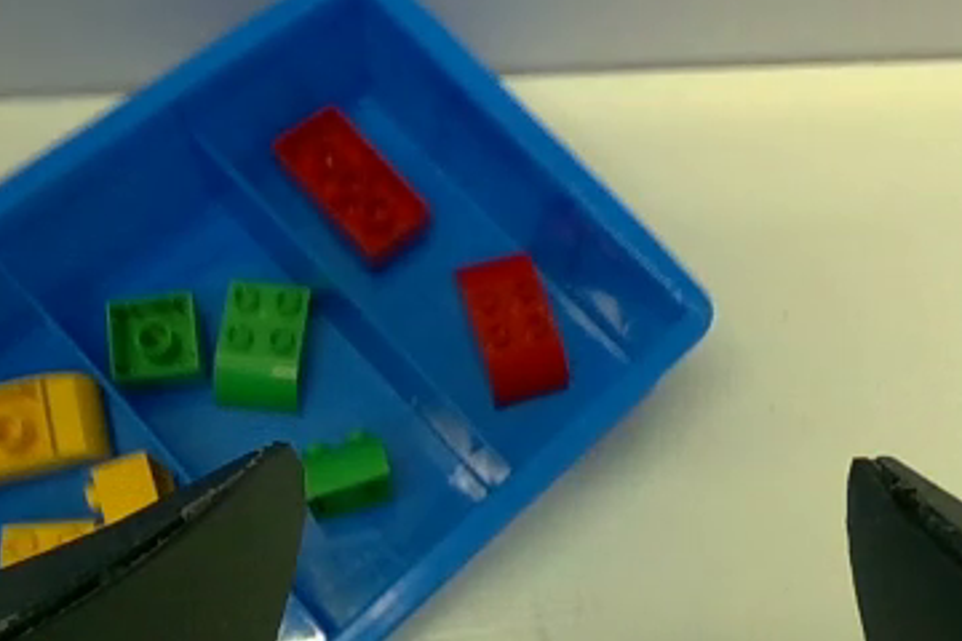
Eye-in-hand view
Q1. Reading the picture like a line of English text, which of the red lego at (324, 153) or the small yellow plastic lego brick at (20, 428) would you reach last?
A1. the red lego

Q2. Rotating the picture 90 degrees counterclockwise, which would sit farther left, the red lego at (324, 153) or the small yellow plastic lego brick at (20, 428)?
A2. the red lego

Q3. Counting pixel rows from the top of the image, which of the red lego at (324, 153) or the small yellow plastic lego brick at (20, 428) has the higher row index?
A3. the small yellow plastic lego brick

